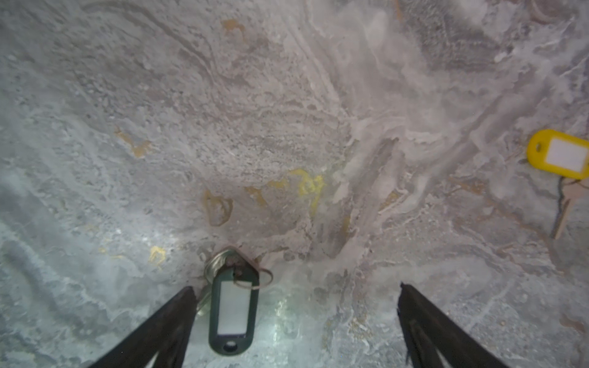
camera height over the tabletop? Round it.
around 10 cm

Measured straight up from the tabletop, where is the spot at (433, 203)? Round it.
around 0 cm

